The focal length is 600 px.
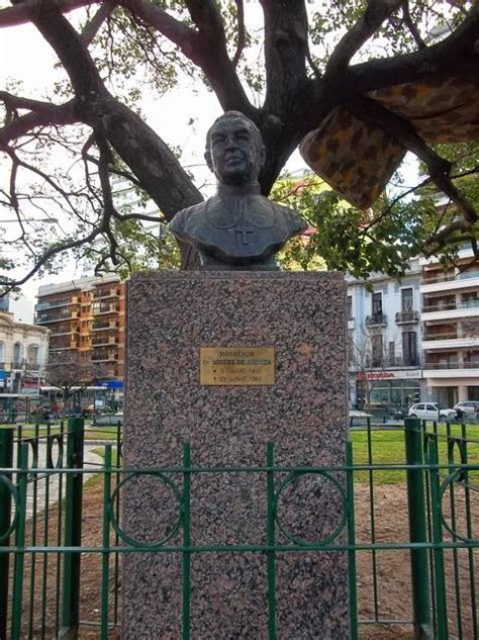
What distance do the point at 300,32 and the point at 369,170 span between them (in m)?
1.71

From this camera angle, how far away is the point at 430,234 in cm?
1034

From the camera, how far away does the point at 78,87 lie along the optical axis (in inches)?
274

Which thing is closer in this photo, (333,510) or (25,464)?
(25,464)

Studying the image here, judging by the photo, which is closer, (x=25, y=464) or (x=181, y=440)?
(x=25, y=464)

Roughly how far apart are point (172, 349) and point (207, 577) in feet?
3.94

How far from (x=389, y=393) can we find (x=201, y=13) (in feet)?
148

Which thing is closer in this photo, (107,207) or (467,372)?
(107,207)

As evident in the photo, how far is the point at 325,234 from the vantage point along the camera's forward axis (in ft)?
25.8

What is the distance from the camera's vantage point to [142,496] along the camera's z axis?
3117 mm

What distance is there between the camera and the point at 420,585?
399 cm

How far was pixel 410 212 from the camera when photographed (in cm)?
845

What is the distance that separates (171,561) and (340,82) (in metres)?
5.08

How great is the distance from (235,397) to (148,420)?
0.48 meters

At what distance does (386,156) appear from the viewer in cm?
680

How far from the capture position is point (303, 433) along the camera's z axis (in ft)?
10.4

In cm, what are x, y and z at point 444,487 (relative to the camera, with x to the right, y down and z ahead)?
(83, 68, 241)

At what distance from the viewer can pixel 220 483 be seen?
10.3ft

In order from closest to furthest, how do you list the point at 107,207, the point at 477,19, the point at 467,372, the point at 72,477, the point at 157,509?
the point at 157,509 < the point at 72,477 < the point at 477,19 < the point at 107,207 < the point at 467,372

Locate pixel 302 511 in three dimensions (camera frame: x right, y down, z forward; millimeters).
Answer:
(329, 995, 3113)

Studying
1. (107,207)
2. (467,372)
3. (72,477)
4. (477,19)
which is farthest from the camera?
(467,372)

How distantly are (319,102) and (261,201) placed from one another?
313cm

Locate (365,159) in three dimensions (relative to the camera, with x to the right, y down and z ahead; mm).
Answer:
(1411, -1803, 6707)
